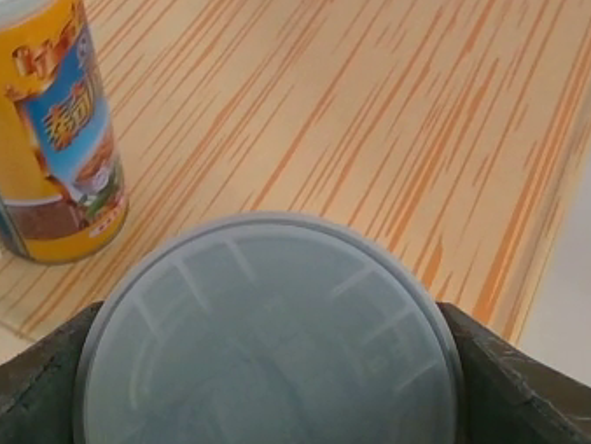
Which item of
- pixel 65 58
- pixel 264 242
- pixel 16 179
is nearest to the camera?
pixel 264 242

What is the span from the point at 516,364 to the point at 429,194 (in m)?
0.243

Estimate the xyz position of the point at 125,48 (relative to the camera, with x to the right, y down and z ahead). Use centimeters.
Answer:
(-9.6, -9.8, 38.5)

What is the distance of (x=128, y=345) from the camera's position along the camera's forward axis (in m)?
0.113

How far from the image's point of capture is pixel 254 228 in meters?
0.117

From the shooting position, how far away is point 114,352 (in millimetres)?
113

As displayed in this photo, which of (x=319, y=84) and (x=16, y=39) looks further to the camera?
(x=319, y=84)

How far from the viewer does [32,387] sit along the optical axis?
9.7cm

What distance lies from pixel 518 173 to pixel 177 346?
0.918ft

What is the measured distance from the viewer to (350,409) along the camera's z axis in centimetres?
11.4

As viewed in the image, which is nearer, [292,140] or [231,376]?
[231,376]

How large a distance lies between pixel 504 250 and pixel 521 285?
19 millimetres

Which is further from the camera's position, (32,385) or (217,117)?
(217,117)

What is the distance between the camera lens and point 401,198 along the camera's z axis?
34.1 cm

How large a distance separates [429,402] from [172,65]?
305mm

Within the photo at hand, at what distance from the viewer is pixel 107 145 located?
0.917 feet

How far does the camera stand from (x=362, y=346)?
115 mm

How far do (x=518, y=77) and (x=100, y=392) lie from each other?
339 mm

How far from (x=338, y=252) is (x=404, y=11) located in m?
0.330

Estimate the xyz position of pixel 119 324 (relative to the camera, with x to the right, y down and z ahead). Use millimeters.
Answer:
(-30, 17, 114)

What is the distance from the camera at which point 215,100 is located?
0.368 metres

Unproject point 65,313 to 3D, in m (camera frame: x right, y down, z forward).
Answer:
(-0.101, 0.040, 0.296)

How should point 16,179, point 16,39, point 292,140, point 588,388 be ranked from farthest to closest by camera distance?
1. point 292,140
2. point 16,179
3. point 16,39
4. point 588,388
